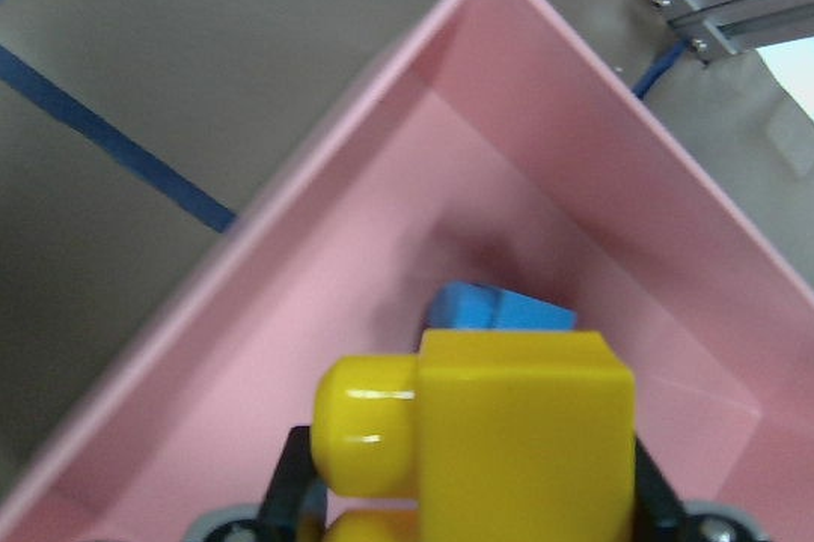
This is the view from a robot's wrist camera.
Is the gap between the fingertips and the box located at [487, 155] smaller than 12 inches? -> Yes.
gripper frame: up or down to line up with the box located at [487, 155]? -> Up.
